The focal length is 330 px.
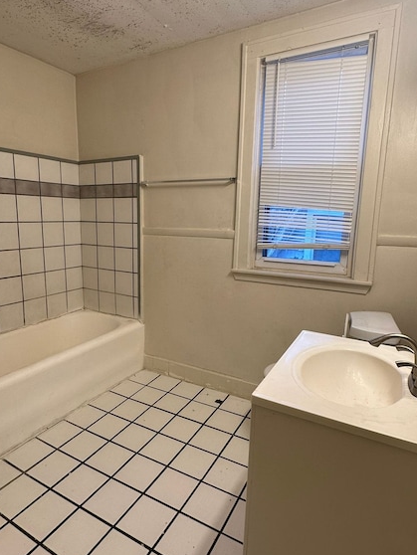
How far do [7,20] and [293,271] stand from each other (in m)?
2.18

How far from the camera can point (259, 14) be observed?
182 centimetres

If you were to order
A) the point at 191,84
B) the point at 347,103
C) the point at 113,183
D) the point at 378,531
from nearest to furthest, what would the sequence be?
the point at 378,531
the point at 347,103
the point at 191,84
the point at 113,183

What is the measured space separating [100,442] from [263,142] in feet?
6.44

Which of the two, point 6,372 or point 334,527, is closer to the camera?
point 334,527

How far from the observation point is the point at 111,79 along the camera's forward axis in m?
2.40

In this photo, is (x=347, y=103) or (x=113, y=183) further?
(x=113, y=183)

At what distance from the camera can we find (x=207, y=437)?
6.15 ft

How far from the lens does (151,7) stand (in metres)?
1.73

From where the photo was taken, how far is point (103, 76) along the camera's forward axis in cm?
243

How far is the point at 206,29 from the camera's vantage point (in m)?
1.96

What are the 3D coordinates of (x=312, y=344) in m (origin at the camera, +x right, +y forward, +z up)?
(0.36, 1.20, -0.24)

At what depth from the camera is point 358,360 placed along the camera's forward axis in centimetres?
115

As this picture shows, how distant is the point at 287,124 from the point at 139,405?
1963 mm

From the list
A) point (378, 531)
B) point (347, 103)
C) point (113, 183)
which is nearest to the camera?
point (378, 531)

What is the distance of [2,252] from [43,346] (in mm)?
771

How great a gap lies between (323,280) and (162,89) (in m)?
1.64

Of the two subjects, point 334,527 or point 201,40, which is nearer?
point 334,527

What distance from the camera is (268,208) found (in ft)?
6.76

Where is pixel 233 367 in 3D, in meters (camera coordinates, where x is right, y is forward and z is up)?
(0.16, 2.29, -0.62)

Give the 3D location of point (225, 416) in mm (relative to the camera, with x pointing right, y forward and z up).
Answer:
(97, 2076, -866)

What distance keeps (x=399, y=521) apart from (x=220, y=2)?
7.24ft

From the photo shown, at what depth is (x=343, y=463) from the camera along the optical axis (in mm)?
767
